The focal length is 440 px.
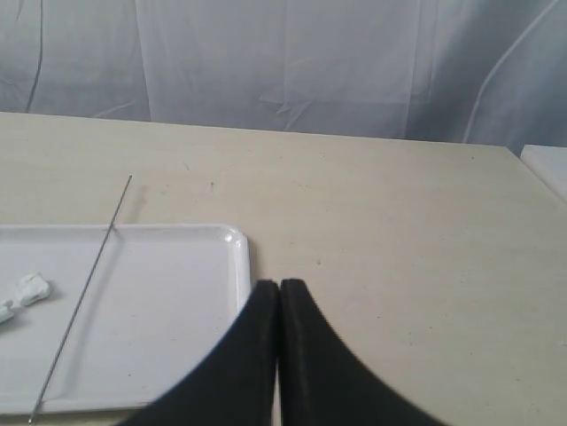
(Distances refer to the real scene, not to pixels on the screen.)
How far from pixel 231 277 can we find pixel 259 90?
0.440 meters

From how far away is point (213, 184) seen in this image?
525mm

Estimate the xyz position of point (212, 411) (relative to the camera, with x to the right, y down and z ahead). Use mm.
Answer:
(-10, 30, 61)

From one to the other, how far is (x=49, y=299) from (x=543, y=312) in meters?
0.412

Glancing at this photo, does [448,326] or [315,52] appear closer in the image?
[448,326]

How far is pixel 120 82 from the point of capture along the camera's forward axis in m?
0.760

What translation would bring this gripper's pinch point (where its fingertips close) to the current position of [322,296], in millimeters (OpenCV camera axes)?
(35, 56, 256)

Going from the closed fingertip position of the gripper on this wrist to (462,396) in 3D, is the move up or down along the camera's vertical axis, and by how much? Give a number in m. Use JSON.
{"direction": "down", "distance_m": 0.107}

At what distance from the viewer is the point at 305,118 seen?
2.534 feet

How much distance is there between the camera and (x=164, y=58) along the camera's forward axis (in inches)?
28.71

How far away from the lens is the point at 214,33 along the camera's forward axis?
2.298ft

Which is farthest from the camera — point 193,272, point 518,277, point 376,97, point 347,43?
point 376,97

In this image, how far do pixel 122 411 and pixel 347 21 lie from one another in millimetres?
605

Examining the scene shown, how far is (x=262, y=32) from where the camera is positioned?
69.5 cm

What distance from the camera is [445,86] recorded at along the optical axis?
0.735m

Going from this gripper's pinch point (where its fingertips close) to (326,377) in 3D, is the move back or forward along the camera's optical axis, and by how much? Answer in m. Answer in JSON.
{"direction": "back", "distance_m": 0.048}

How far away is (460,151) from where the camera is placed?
647 mm

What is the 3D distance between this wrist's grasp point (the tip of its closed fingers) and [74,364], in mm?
247

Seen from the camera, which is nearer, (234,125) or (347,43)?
(347,43)

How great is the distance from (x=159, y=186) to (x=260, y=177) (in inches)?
4.80

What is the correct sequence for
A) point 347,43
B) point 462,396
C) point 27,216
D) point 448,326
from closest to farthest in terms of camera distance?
point 462,396, point 448,326, point 27,216, point 347,43

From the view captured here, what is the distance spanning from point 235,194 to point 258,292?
407mm

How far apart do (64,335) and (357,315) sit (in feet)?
0.740

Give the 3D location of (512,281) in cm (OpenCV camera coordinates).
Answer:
(21.4, 8.0, 40.9)

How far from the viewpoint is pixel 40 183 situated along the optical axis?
1.652 ft

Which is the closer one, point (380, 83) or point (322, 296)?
point (322, 296)

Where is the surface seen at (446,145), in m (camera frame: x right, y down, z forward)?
(0.247, -0.074, 0.659)
